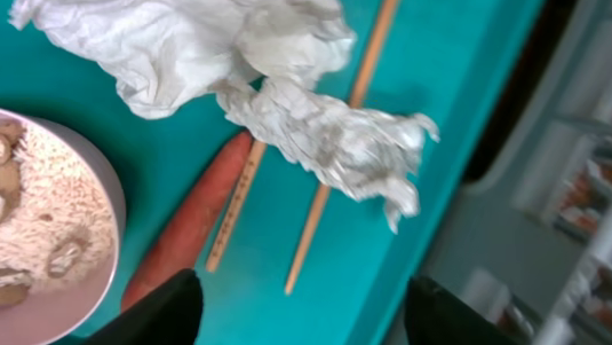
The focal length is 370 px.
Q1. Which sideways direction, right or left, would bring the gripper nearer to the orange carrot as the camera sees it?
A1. left

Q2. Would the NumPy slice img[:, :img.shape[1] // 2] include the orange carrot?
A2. yes

